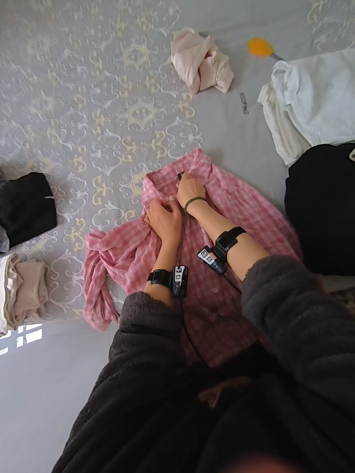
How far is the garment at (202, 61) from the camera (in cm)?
52.8
